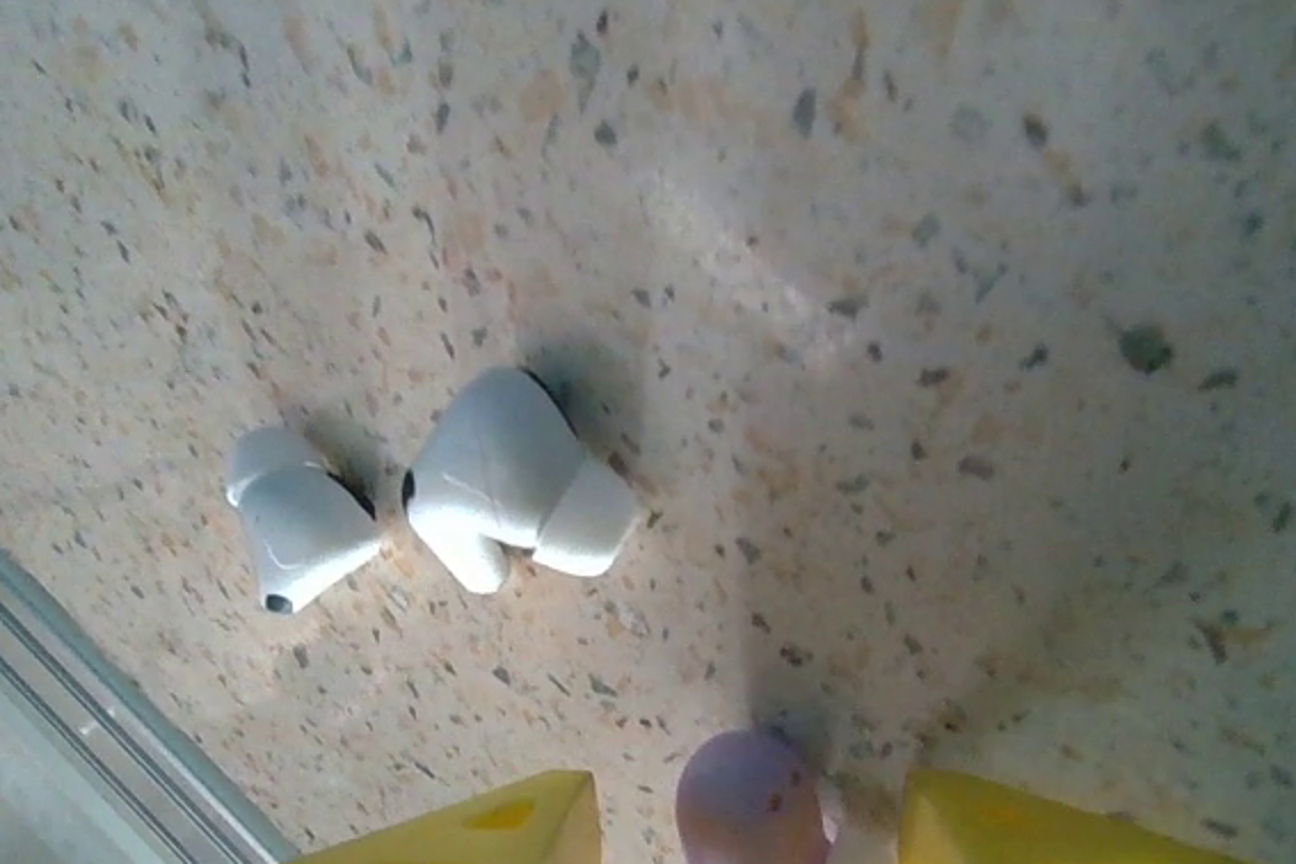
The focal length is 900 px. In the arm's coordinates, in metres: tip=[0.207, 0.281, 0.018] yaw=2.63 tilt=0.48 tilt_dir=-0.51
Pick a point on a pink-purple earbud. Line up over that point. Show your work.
Pink-purple earbud: pixel (755, 821)
Spot straight below the gripper: (748, 814)
Gap right in the image ≈ 0.001 m
Gap up in the image ≈ 0.002 m
Image right, in the arm's axes = (cos(yaw), sin(yaw)) = (cos(2.63), sin(2.63)) = (-0.872, 0.490)
Image up, in the arm's axes = (-sin(yaw), cos(yaw)) = (-0.490, -0.872)
Move = gap right * image right + gap up * image up = 0.001 * (-0.872, 0.490) + 0.002 * (-0.490, -0.872) = (-0.002, -0.001) m
Goal = tip + move = (0.207, 0.281) + (-0.002, -0.001) = (0.205, 0.280) m
Length of the move = sqrt((-0.002)^2 + (-0.001)^2) = 0.002 m
Lined up before moving (within 0.02 m)? 0.002 < 0.02, so yes
